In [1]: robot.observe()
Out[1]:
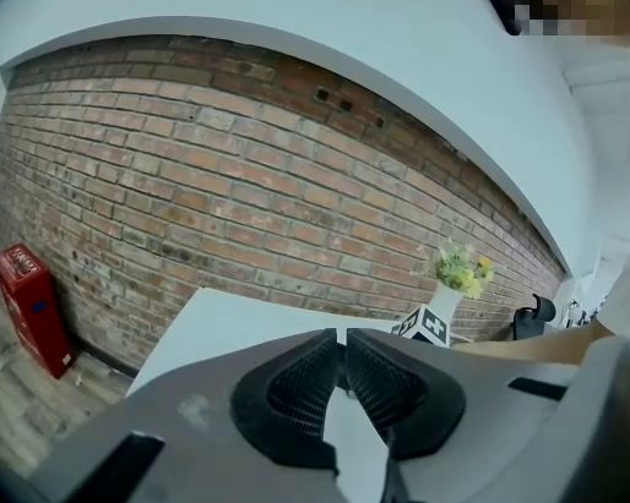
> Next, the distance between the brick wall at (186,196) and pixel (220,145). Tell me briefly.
I get 17.5 centimetres.
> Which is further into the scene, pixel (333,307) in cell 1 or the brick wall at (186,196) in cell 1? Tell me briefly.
Pixel (333,307) in cell 1 is further.
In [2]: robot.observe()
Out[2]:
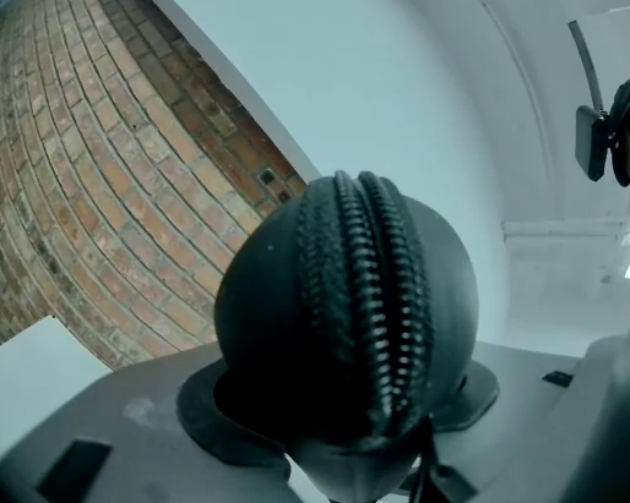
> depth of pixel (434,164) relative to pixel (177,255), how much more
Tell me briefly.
19.7 centimetres, approximately.
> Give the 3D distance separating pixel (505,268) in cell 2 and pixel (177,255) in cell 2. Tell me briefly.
~250.6 centimetres
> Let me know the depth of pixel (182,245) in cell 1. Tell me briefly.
Its depth is about 51.6 centimetres.
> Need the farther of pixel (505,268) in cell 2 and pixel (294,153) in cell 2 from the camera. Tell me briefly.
Pixel (505,268) in cell 2 is deeper.
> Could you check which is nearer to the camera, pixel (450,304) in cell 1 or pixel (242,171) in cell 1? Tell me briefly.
That would be pixel (450,304) in cell 1.
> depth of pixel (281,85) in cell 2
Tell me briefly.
Maybe 32.7 centimetres.
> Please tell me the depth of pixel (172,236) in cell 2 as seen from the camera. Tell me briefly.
Maybe 39.0 centimetres.
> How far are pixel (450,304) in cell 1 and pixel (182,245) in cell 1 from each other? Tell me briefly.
About 77.2 centimetres apart.
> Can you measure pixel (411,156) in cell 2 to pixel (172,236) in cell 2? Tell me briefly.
Roughly 73.6 centimetres in a straight line.
